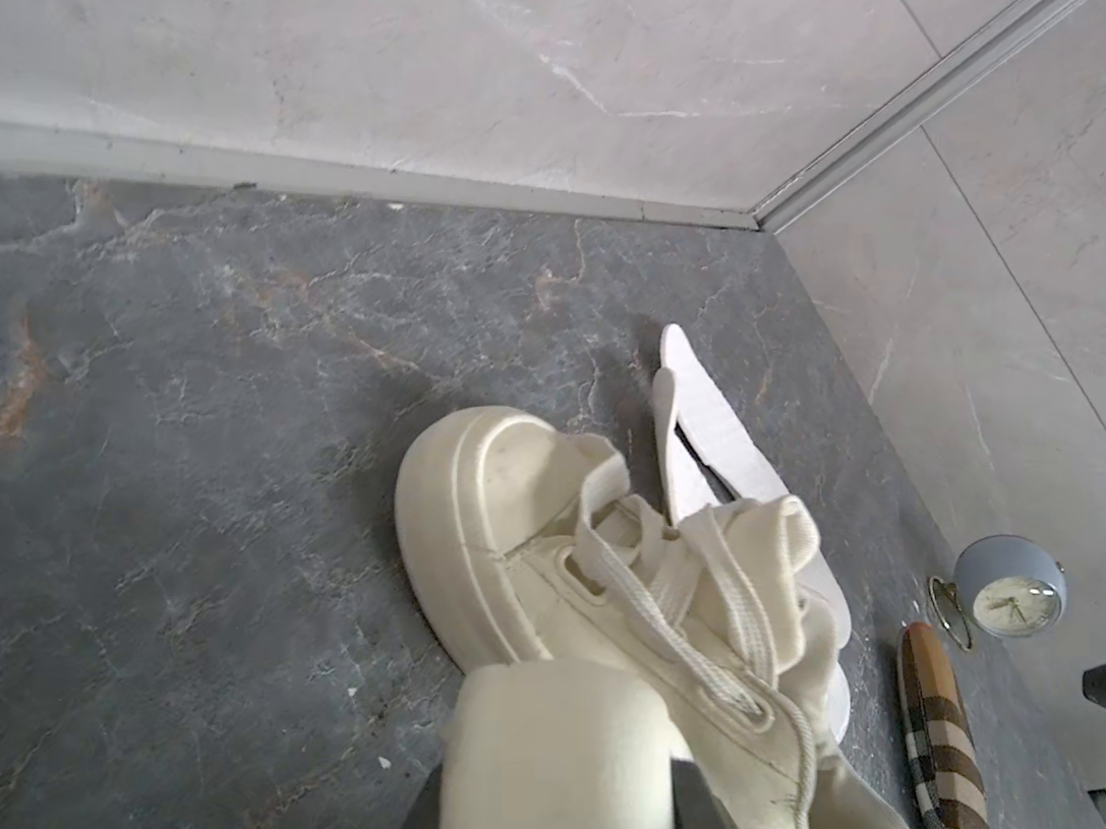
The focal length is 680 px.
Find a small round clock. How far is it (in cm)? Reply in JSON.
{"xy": [1005, 594], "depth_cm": 62.3}
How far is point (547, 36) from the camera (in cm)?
36.1
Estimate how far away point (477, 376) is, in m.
0.341
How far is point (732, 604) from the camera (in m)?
0.231
